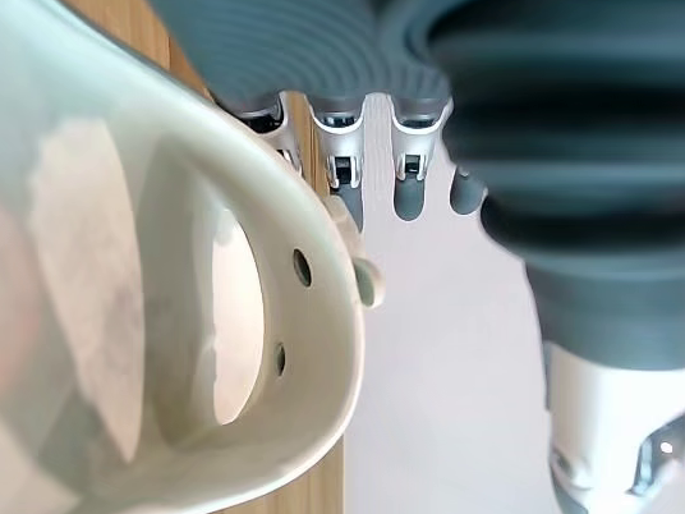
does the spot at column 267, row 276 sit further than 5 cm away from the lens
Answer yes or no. yes
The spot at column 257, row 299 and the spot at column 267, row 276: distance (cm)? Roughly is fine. 1
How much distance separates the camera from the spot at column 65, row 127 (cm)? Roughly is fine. 9
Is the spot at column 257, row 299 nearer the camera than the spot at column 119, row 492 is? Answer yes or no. no
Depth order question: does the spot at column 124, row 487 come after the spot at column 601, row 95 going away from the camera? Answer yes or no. yes
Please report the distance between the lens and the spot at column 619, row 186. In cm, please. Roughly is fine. 4
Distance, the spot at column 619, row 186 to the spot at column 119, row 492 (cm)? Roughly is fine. 12
